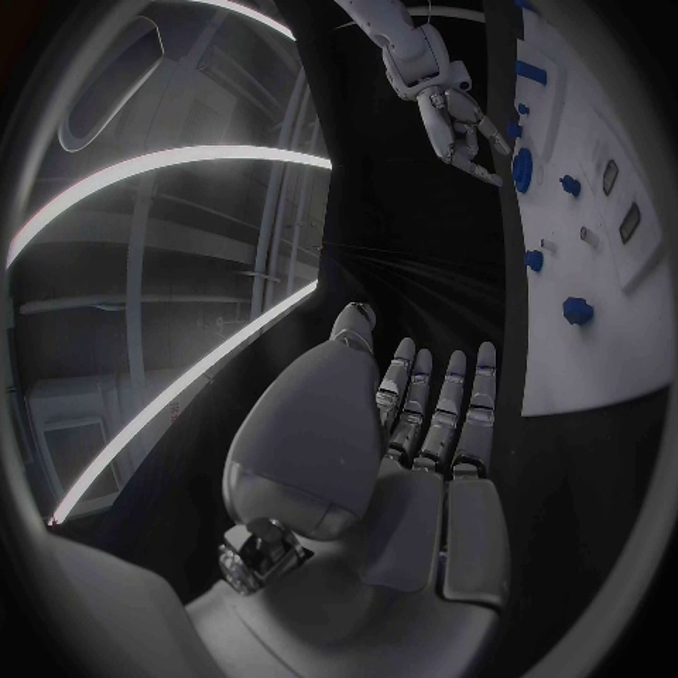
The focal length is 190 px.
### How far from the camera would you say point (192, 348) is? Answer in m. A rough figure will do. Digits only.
2.0

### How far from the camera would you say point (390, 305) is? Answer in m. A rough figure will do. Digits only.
1.0

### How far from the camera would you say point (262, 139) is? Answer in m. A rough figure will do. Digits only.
1.9

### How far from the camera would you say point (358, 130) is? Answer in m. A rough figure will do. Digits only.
1.0

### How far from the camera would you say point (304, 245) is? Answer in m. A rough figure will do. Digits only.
3.1

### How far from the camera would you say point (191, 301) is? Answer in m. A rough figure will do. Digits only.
1.8

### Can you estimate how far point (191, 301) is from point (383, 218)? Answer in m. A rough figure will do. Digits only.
2.2

